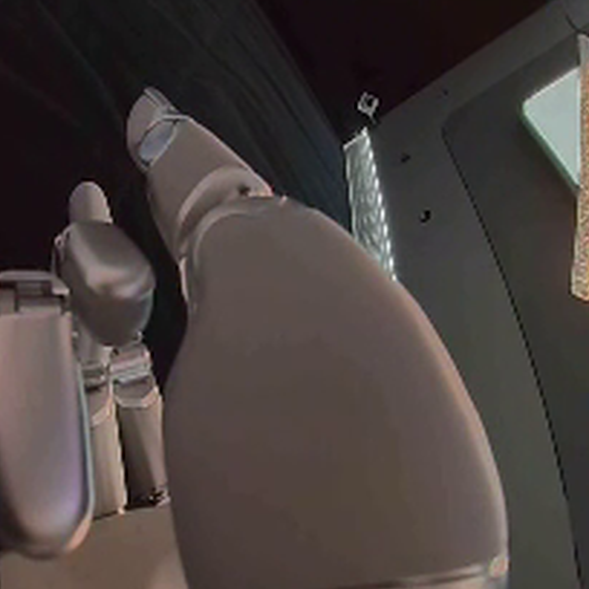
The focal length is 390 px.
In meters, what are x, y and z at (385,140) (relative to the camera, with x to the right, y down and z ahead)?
(0.610, -0.782, 2.458)

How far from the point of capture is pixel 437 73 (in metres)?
2.476

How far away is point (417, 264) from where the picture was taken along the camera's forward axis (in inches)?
72.57

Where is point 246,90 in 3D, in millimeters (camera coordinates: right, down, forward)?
(-195, -747, 1686)

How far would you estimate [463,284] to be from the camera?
1.658 meters

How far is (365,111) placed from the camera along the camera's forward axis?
2.617 m

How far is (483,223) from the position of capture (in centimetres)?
175.5

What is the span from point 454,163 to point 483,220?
39.5cm

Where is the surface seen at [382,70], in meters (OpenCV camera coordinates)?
(0.637, -1.178, 2.471)

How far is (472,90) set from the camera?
2231 mm

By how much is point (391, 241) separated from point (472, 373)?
74.3cm

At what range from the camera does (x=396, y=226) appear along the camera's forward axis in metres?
2.032

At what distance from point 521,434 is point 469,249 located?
2.335 ft

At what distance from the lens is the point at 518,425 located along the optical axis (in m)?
1.280

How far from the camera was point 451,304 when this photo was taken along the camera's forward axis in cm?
163.9

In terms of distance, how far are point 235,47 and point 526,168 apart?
149.9 centimetres

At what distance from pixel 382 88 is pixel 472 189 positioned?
99.0cm

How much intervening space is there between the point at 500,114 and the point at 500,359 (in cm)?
120.9
